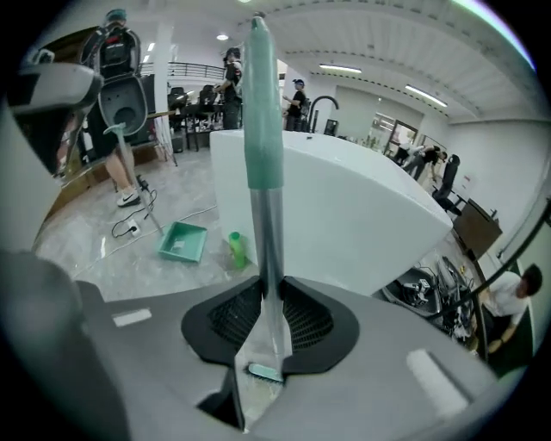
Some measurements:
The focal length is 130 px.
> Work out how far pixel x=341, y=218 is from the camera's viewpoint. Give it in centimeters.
Maybe 24.2 centimeters.
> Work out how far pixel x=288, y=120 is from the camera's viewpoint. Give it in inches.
Around 103.3 inches.
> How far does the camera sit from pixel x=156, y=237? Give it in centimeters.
Looks like 64.8 centimeters.
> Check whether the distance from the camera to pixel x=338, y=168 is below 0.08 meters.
No.
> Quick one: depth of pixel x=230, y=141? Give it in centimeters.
Somewhere near 32.6 centimeters.
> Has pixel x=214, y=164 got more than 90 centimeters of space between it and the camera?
No.
